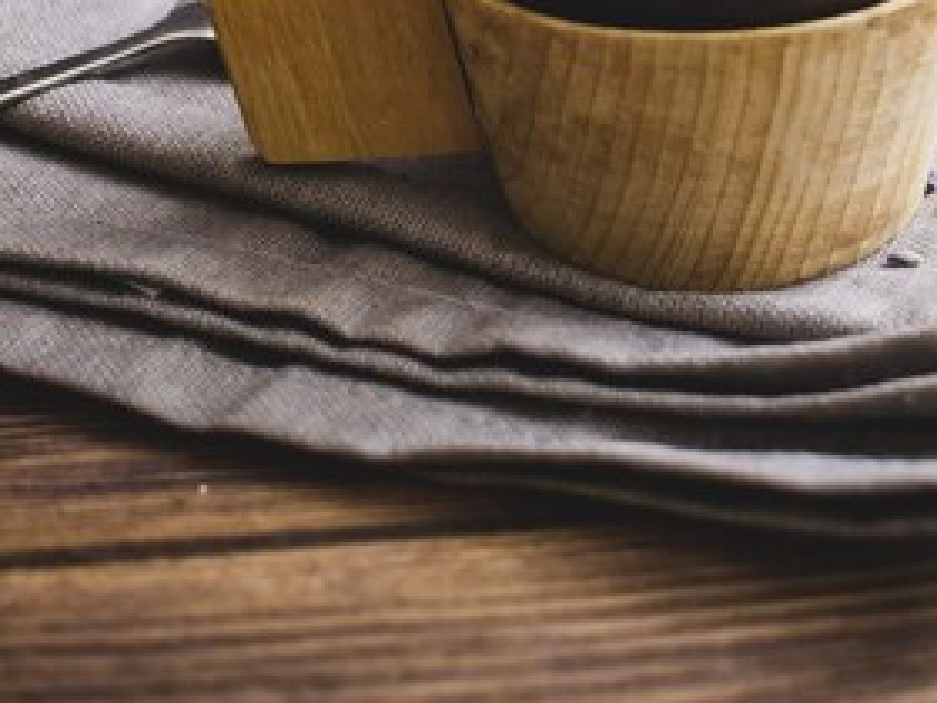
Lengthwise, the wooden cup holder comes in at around 10.5 cm.
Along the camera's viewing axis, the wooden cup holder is 56.6 cm out.
